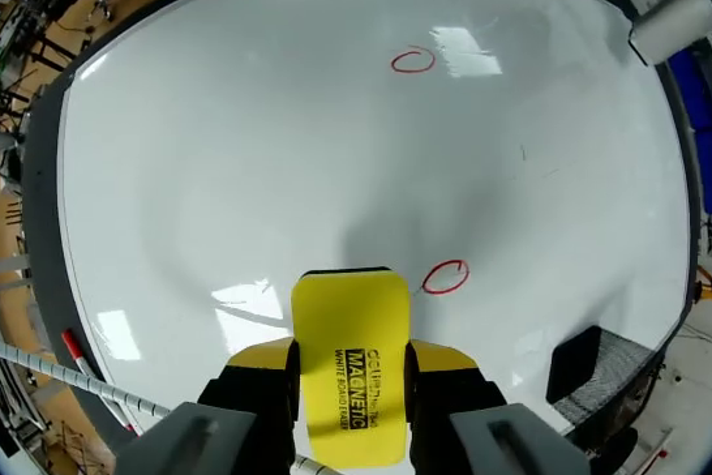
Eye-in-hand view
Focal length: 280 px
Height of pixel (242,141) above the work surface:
0.0 cm
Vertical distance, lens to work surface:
17.7 cm
